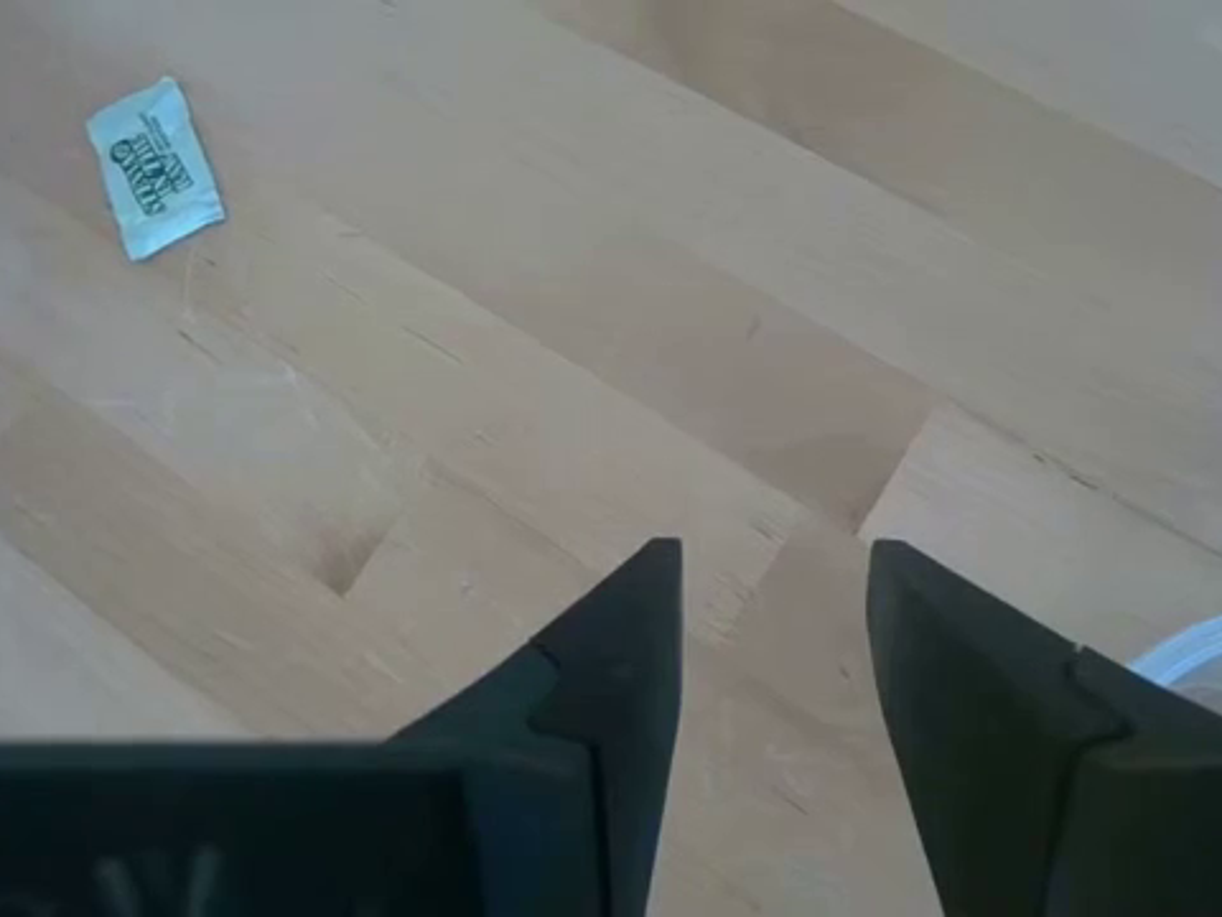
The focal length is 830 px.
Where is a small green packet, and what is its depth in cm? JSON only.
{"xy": [146, 141], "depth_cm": 27.9}
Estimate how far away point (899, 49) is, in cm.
25.8
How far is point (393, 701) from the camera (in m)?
0.233
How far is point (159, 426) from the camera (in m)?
0.257
